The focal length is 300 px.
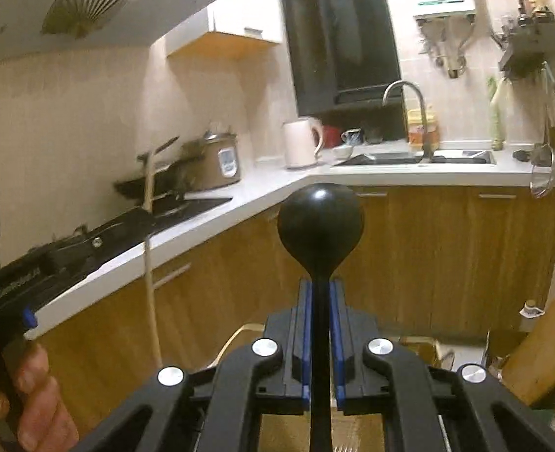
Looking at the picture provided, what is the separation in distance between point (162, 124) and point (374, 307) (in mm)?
1334

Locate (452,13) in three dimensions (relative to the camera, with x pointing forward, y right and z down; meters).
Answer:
(1.000, 0.804, -1.032)

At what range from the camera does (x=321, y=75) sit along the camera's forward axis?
1.715 m

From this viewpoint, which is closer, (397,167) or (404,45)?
(397,167)

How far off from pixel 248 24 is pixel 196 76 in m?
0.397

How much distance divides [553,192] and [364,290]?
92.7 cm

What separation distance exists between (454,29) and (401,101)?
0.519 metres

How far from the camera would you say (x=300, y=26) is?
166.5cm

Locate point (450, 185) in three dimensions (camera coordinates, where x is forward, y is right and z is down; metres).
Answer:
(0.940, 0.614, -0.145)

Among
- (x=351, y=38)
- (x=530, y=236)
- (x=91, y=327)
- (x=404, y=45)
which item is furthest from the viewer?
(x=351, y=38)

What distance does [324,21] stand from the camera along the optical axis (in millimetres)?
1549

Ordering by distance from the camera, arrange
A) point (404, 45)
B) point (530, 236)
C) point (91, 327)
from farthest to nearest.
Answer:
point (404, 45) → point (530, 236) → point (91, 327)

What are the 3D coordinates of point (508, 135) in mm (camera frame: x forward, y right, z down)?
(1059, 1065, -426)

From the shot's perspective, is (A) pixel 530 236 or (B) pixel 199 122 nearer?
(A) pixel 530 236

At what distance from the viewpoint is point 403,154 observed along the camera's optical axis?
1387mm

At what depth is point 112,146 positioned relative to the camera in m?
1.132

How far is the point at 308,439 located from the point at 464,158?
1276mm

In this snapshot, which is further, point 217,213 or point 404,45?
point 404,45

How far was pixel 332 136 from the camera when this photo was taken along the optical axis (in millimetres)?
1711

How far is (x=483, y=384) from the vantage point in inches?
2.17

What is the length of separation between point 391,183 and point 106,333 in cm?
105.0

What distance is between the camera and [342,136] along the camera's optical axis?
5.738ft

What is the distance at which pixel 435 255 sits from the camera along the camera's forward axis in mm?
1077
